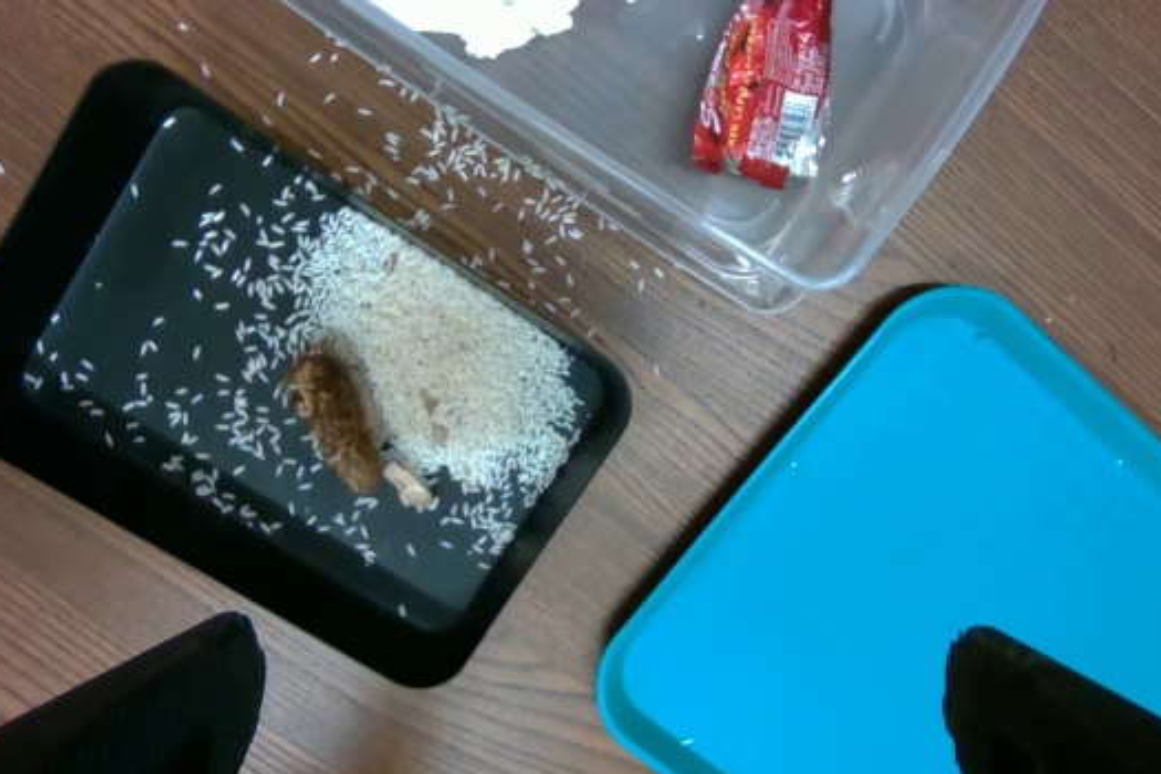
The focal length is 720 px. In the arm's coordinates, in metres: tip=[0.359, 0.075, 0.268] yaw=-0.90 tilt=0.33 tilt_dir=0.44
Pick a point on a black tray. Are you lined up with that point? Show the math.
Black tray: at (82, 275)
Spot straight below the gripper: (567, 396)
Error right in the image ≈ -0.231 m
Error up in the image ≈ 0.058 m
Image right, in the arm's axes = (cos(yaw), sin(yaw)) = (cos(-0.90), sin(-0.90)) = (0.622, -0.783)
Image up, in the arm's axes = (-sin(yaw), cos(yaw)) = (0.783, 0.622)
Move = error right × image right + error up × image up = -0.231 × (0.622, -0.783) + 0.058 × (0.783, 0.622) = (-0.098, 0.217) m
Target = tip + move = (0.359, 0.075) + (-0.098, 0.217) = (0.261, 0.292) m
Length of the move = √((-0.098)² + 0.217²) = 0.238 m
Lined up (within 0.02 m)? 0.238 ≥ 0.02, so no
